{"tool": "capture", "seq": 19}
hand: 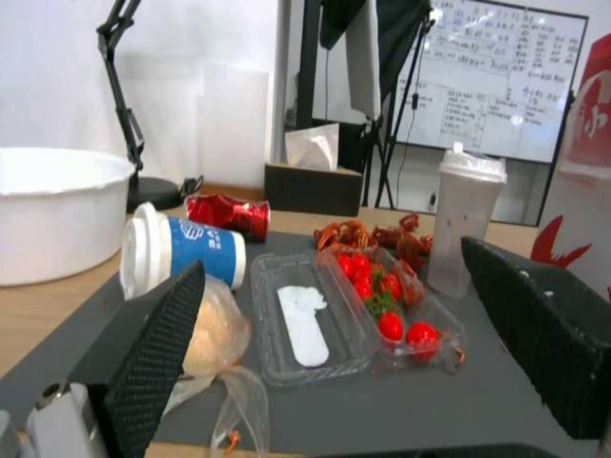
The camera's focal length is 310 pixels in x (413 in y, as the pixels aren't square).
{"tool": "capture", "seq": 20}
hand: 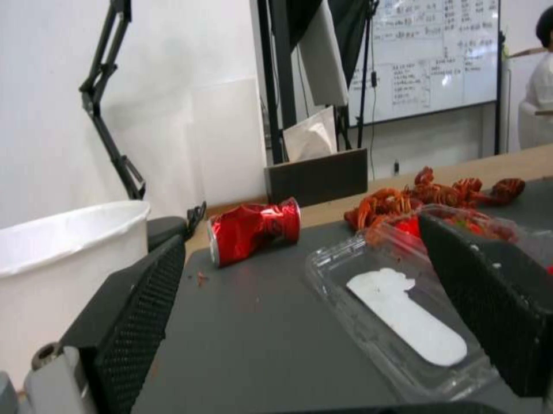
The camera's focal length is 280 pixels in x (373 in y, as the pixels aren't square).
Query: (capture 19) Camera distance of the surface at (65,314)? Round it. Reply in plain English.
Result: As far as I can tell, the surface at (65,314) is 0.3 metres from the camera.
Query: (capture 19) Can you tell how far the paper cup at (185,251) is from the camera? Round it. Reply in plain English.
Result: The range from the camera to the paper cup at (185,251) is 0.3 metres.
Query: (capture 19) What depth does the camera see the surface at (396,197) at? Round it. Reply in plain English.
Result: The z-distance from the camera to the surface at (396,197) is 2.9 metres.
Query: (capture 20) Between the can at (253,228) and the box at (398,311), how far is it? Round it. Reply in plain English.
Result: The Euclidean distance from the box at (398,311) to the can at (253,228) measures 0.2 metres.
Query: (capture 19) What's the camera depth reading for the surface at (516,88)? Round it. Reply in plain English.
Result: The camera depth at the surface at (516,88) is 2.5 metres.
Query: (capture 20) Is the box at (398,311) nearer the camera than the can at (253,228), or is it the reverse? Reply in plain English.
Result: The box at (398,311) and the can at (253,228) differ in depth, and the closer of them is the box.
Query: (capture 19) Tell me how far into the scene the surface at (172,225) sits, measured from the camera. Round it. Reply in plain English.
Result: The surface at (172,225) sits 0.3 metres from the camera.
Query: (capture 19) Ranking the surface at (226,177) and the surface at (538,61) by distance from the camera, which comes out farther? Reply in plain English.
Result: In terms of distance to the camera, between the surface at (226,177) and the surface at (538,61) the larger belongs to the surface at (538,61).
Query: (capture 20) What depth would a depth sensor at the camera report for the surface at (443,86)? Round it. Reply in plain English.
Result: The camera is separated from the surface at (443,86) by 2.5 metres.
